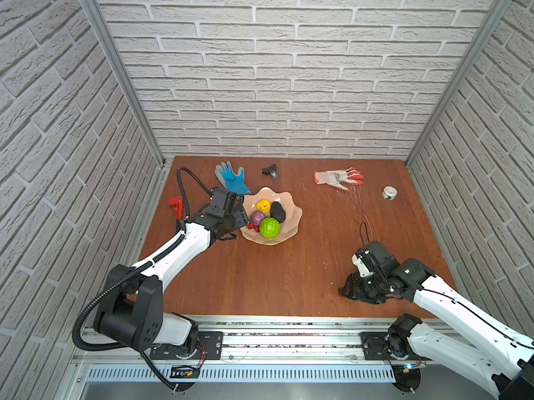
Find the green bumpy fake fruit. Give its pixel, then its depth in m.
(270, 227), 0.923 m
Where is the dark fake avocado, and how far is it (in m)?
(277, 212), 0.988 m
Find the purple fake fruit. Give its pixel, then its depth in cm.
(257, 216), 98.1 cm
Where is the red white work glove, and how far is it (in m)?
(338, 178), 1.181 m
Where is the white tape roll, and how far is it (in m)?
(388, 193), 1.106 m
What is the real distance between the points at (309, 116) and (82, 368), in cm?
111.6
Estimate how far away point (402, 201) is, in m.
1.12
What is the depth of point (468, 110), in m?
0.92
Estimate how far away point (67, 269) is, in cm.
70.0
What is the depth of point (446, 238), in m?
1.03
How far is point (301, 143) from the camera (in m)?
1.21
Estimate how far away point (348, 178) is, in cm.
117.3
